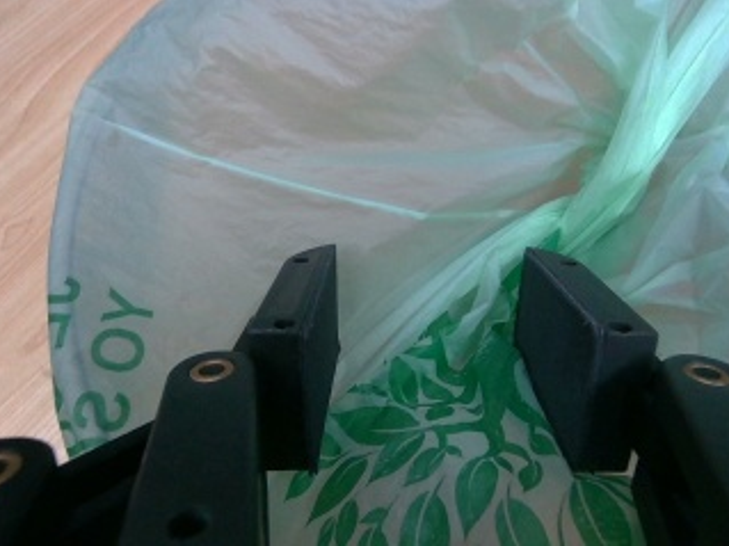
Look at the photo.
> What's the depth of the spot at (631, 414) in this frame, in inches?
2.9 in.
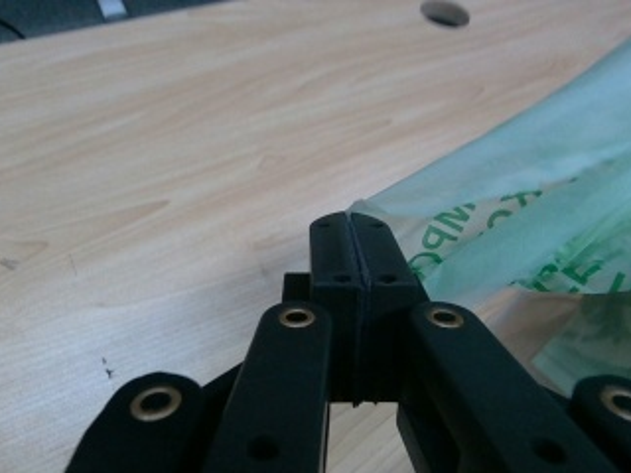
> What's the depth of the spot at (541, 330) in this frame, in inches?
9.8 in.
